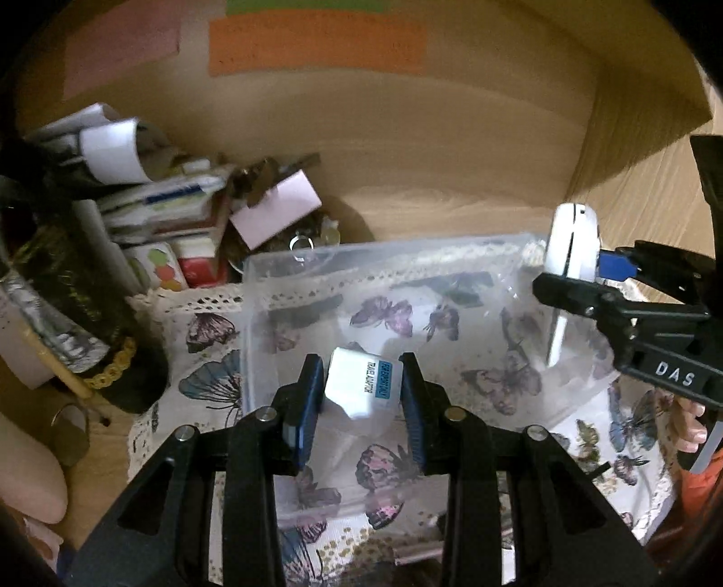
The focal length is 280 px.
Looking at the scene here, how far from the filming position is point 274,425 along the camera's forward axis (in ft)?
0.243

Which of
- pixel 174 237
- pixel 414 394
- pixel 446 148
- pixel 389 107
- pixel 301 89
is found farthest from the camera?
pixel 446 148

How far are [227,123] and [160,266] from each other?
146 mm

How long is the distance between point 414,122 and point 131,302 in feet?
1.019

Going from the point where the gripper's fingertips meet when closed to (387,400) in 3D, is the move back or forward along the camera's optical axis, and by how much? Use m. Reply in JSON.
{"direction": "back", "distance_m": 0.031}

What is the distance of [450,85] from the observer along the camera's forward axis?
225mm

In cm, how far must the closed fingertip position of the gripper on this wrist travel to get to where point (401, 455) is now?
8.3

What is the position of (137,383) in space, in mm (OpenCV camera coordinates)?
(-166, 68, 147)

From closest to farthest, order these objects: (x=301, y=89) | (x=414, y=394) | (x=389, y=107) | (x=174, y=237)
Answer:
1. (x=414, y=394)
2. (x=174, y=237)
3. (x=301, y=89)
4. (x=389, y=107)

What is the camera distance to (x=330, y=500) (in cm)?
13.4

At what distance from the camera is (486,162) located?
1.001ft

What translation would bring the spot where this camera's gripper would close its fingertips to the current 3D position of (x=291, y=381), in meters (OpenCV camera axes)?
(-0.052, 0.032, 0.063)

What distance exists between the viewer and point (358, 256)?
20.6 centimetres

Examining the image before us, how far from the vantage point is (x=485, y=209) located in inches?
14.15

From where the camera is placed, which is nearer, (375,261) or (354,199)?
(375,261)

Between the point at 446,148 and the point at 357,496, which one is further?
the point at 446,148

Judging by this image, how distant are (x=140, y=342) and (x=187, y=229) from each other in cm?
9.4

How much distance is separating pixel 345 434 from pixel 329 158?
0.251 m

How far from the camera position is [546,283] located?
4.98 inches

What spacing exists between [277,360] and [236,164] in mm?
192

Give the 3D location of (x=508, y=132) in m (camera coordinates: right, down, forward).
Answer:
(0.188, -0.203, 0.277)

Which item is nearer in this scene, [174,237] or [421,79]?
[174,237]

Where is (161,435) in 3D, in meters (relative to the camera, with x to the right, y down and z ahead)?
(-0.146, 0.105, 0.143)

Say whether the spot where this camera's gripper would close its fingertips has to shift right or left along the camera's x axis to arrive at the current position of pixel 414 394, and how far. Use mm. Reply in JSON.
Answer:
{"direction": "right", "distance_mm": 19}

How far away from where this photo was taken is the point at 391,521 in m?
0.126

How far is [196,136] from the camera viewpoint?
20.0cm

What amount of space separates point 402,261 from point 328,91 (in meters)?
0.188
